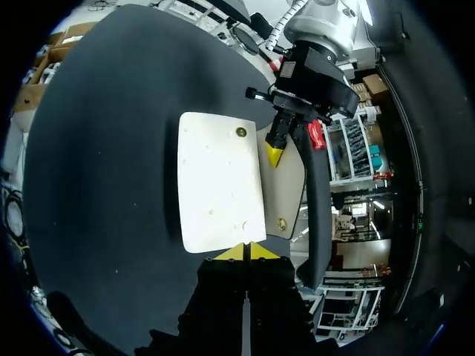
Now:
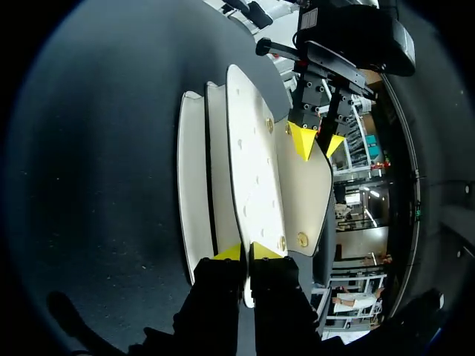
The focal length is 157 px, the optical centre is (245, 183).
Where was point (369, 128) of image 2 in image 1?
[374, 138]
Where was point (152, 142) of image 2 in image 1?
[150, 140]
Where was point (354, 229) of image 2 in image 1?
[357, 240]
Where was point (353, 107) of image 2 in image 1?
[358, 116]
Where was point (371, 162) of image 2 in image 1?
[374, 172]
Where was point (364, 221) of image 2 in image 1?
[369, 233]
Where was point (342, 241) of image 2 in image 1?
[344, 252]
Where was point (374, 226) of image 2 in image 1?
[377, 238]
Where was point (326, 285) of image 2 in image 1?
[315, 289]
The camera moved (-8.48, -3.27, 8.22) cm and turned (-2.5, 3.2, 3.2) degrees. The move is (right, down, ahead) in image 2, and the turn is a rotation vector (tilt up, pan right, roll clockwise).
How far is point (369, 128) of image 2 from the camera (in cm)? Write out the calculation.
Same point in image 1: (374, 138)
Lens distortion: too large to triangulate
Depth by eye ≈ 249.8 cm
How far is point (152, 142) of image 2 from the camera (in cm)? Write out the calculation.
Same point in image 1: (150, 140)
Lens distortion: too large to triangulate
Depth by eye ≈ 11.0 cm
